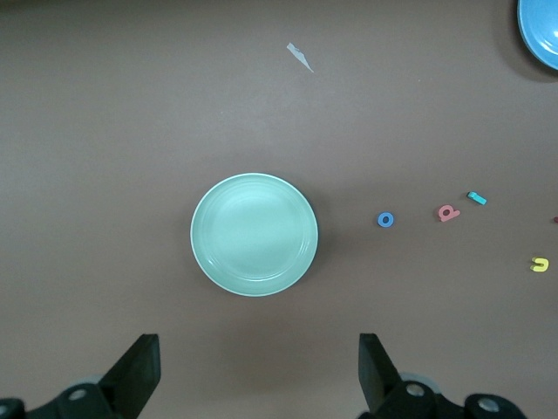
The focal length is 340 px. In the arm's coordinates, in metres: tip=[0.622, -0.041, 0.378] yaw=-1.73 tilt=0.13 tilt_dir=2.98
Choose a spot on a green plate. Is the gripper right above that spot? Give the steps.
Green plate: pixel (255, 226)
Going straight down, the gripper lands at: (275, 201)
Error right in the picture ≈ -0.033 m
Error up in the picture ≈ -0.040 m
Picture right, in the arm's axes = (cos(yaw), sin(yaw)) = (cos(-1.73), sin(-1.73)) = (-0.159, -0.987)
Picture up, in the arm's axes = (-sin(yaw), cos(yaw)) = (0.987, -0.159)
Move = error right × picture right + error up × picture up = -0.033 × (-0.159, -0.987) + (-0.040) × (0.987, -0.159) = (-0.034, 0.039) m
Goal = tip + move = (0.622, -0.041) + (-0.034, 0.039) = (0.588, -0.002) m
Length of the move = √((-0.034)² + 0.039²) = 0.052 m
Lined up (within 0.02 m)? 0.052 ≥ 0.02, so no
